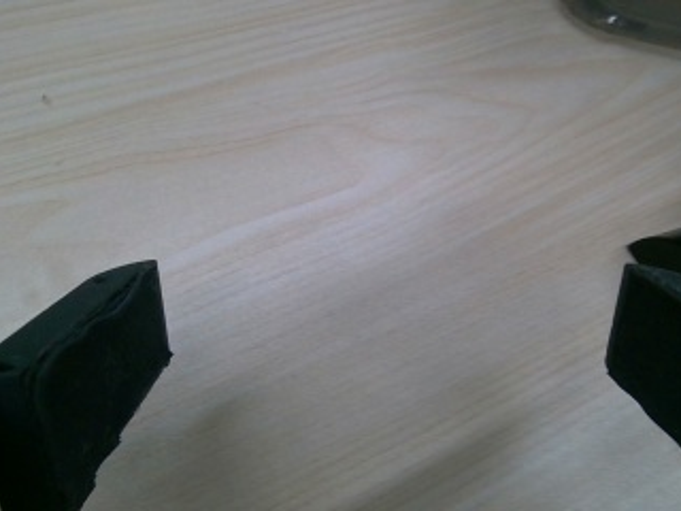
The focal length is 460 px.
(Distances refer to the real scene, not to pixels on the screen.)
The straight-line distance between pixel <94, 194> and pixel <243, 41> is 0.081 m.
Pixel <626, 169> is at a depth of 0.153 m.
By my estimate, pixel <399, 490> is 0.105 m from the camera.
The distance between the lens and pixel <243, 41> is 0.174 m.
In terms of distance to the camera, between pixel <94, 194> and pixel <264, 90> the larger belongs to pixel <264, 90>.
